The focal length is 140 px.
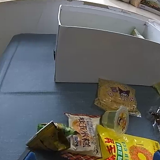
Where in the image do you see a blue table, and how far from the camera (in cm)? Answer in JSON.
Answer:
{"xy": [10, 112], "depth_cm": 21.8}

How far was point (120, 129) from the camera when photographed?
199 mm

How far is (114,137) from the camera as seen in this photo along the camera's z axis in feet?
0.636

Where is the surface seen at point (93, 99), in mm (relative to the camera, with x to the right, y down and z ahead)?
(25, 38, 265)

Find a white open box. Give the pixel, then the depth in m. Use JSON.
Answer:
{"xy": [112, 59], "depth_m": 0.265}

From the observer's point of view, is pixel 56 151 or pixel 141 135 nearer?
pixel 56 151

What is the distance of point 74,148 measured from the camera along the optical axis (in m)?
0.172

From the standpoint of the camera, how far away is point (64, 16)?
0.388 meters

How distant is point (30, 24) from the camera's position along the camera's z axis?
1.506 ft

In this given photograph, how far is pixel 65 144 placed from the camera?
153 mm

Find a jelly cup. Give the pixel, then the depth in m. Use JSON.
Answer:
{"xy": [117, 119], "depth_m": 0.194}

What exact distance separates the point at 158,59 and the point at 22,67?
0.307m

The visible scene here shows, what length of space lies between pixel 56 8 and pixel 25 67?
25.0 centimetres

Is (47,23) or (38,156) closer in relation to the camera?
(38,156)

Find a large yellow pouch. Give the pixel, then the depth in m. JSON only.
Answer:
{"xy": [128, 158], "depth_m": 0.160}

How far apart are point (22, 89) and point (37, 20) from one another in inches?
11.87

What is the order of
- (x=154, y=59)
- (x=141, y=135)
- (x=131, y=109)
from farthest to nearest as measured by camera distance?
(x=154, y=59) → (x=131, y=109) → (x=141, y=135)

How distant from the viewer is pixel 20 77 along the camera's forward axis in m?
0.286

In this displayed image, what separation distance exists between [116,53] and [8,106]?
21.8 cm

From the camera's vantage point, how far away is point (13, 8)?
403 mm

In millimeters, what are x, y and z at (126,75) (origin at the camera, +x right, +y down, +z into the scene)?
(102, -12, 300)
